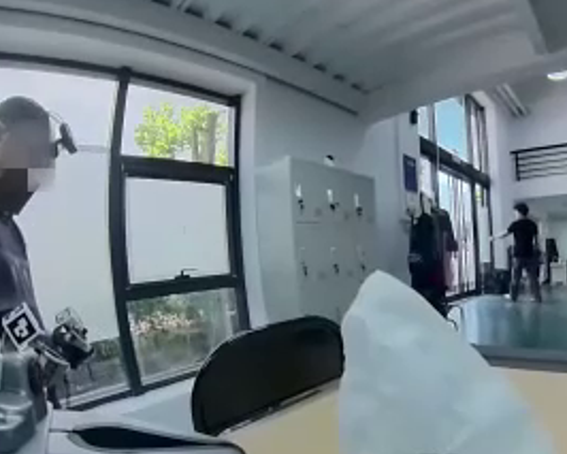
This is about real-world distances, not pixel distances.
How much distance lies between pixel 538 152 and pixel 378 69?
2724 millimetres

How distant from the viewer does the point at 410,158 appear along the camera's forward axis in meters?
3.708

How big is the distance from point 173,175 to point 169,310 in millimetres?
895

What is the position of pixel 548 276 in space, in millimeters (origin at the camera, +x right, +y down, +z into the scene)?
(3757, 591, 3548)

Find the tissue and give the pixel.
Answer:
(414, 365)

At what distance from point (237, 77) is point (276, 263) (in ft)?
4.432

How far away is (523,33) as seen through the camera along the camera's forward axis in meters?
1.828

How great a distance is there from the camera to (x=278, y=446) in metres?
0.546

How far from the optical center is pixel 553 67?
5.765 feet

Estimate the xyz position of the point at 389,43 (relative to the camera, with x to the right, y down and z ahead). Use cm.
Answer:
(67.5, -143.9, 234.8)

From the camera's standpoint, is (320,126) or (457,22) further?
(320,126)

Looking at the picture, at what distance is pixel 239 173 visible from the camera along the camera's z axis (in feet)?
8.765

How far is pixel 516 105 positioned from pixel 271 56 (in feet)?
11.518

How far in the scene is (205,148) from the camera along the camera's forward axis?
262.4 cm

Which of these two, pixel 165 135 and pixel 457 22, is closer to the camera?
pixel 457 22

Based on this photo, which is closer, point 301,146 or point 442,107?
point 301,146

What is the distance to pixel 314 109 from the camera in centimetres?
289.1

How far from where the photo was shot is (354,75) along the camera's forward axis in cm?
285.9
